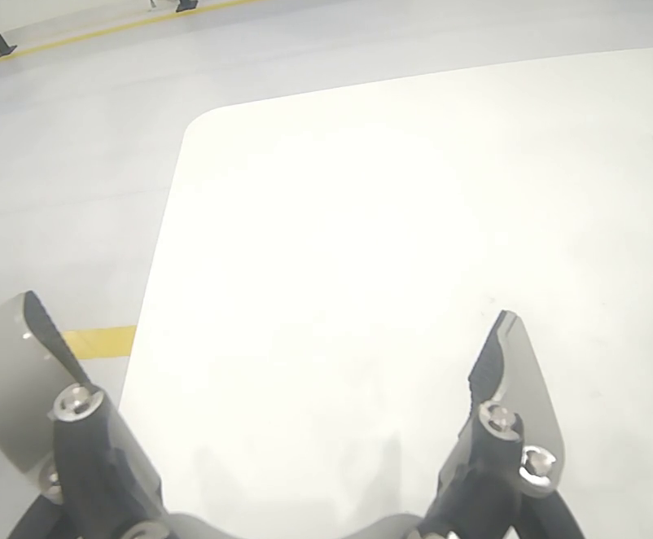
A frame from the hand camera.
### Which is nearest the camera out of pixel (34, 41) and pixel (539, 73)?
Pixel (539, 73).

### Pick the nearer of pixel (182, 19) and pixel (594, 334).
Pixel (594, 334).

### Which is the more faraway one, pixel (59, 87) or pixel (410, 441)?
Pixel (59, 87).

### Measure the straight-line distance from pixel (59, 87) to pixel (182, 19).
0.96 meters.

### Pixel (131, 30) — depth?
2.66 meters.

